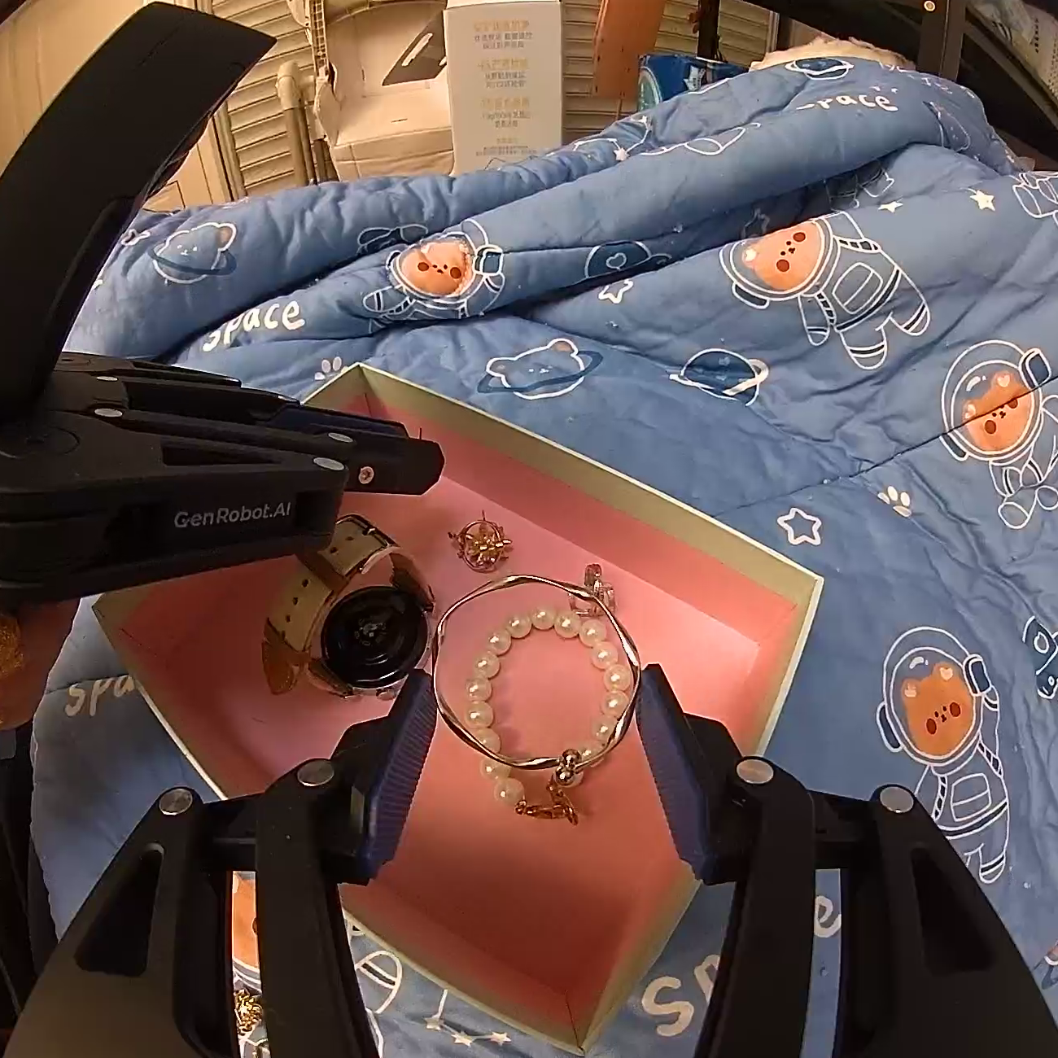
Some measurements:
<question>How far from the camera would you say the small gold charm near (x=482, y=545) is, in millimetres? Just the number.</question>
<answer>193</answer>
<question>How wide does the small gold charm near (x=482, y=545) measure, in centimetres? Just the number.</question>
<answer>2.0</answer>
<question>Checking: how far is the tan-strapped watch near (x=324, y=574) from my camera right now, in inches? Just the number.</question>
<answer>4.9</answer>
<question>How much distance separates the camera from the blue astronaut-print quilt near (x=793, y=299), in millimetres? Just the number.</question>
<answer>209</answer>
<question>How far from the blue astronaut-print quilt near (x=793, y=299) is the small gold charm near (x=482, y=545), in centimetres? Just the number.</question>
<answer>19.9</answer>
